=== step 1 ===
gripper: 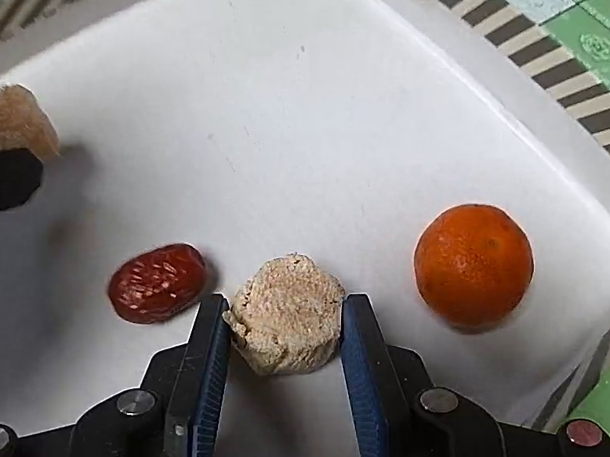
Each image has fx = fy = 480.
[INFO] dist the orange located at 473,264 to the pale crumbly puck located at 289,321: 5 cm
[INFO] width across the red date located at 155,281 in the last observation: 2 cm
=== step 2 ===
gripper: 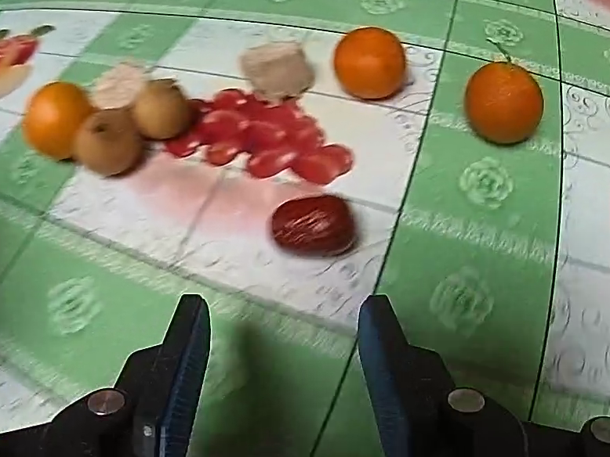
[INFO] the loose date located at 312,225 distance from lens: 15 cm
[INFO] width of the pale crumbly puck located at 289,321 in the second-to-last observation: 3 cm
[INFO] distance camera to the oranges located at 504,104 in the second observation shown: 16 cm
